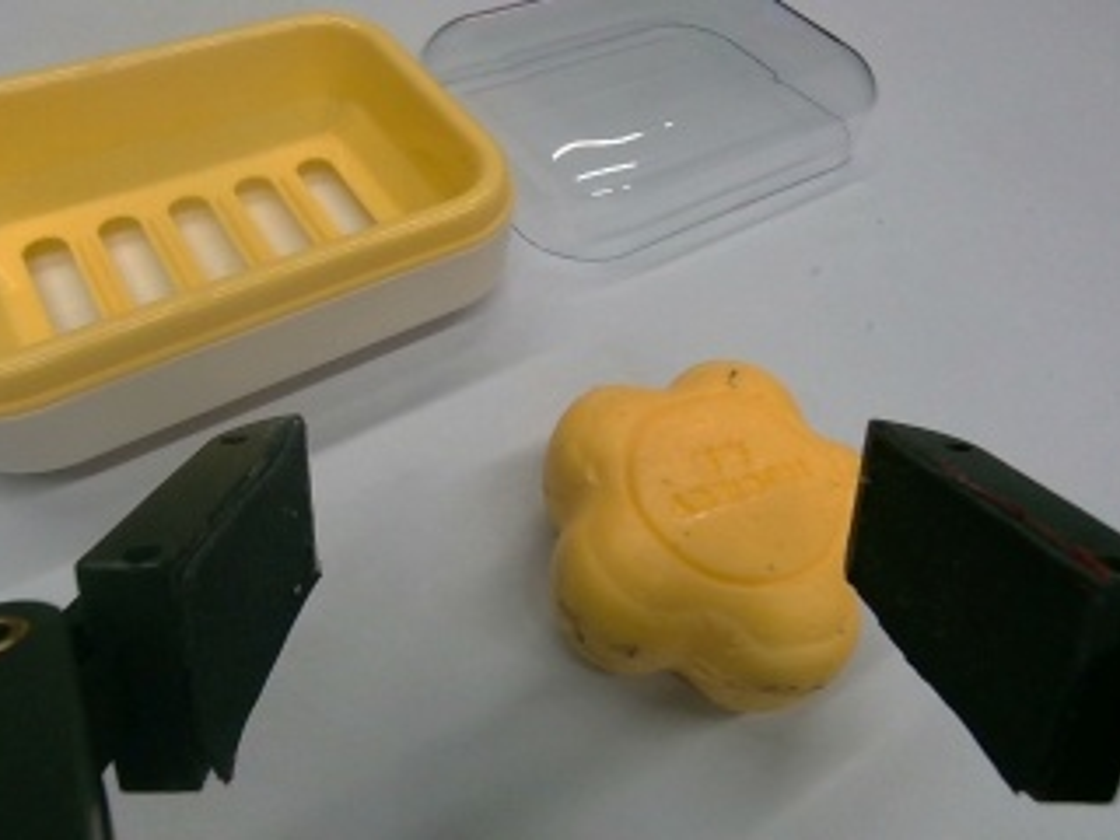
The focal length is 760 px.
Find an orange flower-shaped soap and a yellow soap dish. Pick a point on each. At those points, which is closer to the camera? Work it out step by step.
Orange flower-shaped soap: at (705, 530), depth ≈ 12.3 cm
Yellow soap dish: at (176, 222), depth ≈ 19.5 cm
Depths: 12.3 < 19.5
Closer to the camera: orange flower-shaped soap
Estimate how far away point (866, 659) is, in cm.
14.9
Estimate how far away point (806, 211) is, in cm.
22.9
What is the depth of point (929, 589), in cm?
8.1
